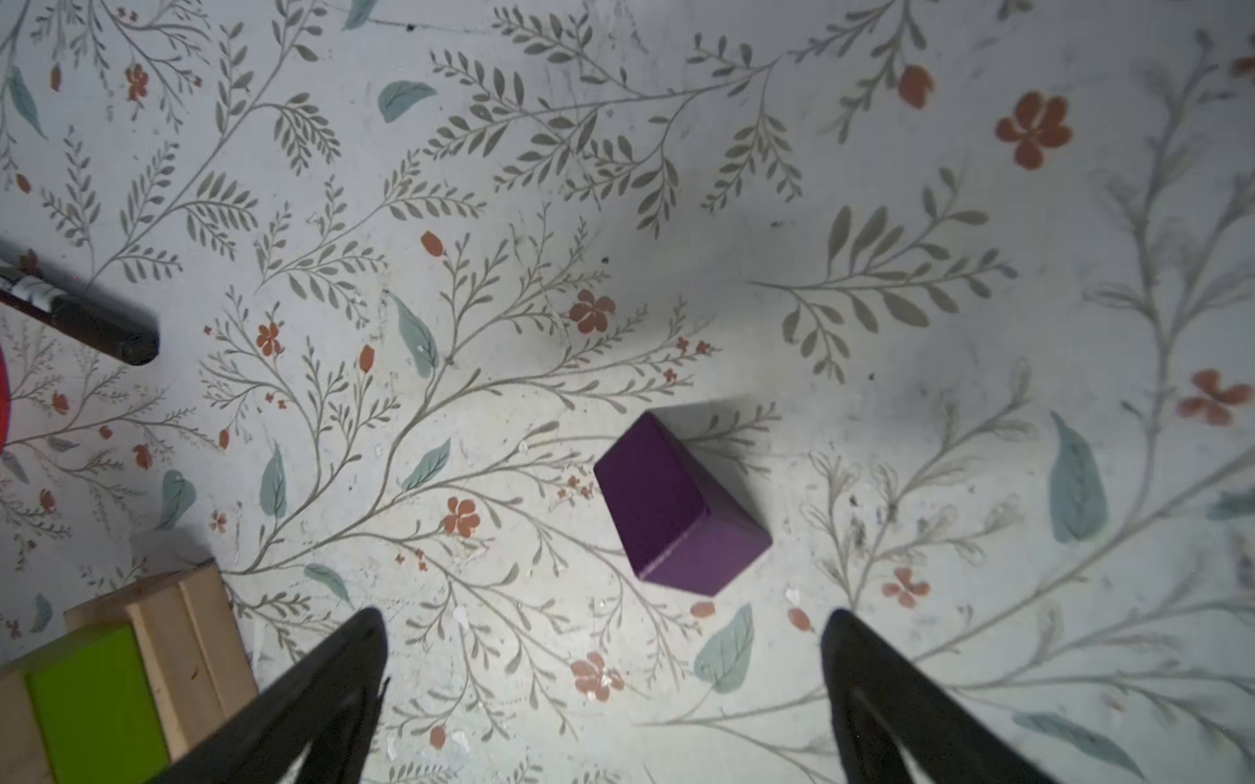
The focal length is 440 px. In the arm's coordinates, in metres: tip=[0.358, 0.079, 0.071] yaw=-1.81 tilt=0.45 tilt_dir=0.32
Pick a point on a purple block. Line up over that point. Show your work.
Purple block: pixel (678, 507)
Where the gripper would land: (629, 558)
Error right in the image ≈ 0.014 m
Error up in the image ≈ 0.015 m
Image right, in the arm's axes = (cos(yaw), sin(yaw)) = (cos(-1.81), sin(-1.81)) = (-0.237, -0.972)
Image up, in the arm's axes = (-sin(yaw), cos(yaw)) = (0.972, -0.237)
Move = error right · image right + error up · image up = 0.014 · (-0.237, -0.972) + 0.015 · (0.972, -0.237) = (0.011, -0.017) m
Goal = tip + move = (0.358, 0.079) + (0.011, -0.017) = (0.369, 0.062) m
Length of the move = √(0.011² + (-0.017)²) = 0.02025 m
Lined up before moving (within 0.02 m)? 0.02025 ≥ 0.02, so no
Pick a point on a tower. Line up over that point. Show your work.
Tower: pixel (184, 632)
Where the gripper would land: (629, 558)
Error right in the image ≈ -0.196 m
Error up in the image ≈ -0.059 m
Image right, in the arm's axes = (cos(yaw), sin(yaw)) = (cos(-1.81), sin(-1.81)) = (-0.237, -0.972)
Image up, in the arm's axes = (-sin(yaw), cos(yaw)) = (0.972, -0.237)
Move = error right · image right + error up · image up = -0.196 · (-0.237, -0.972) + (-0.059) · (0.972, -0.237) = (-0.011, 0.204) m
Goal = tip + move = (0.358, 0.079) + (-0.011, 0.204) = (0.347, 0.283) m
Length of the move = √((-0.011)² + 0.204²) = 0.204 m
Lined up before moving (within 0.02 m)? 0.204 ≥ 0.02, so no
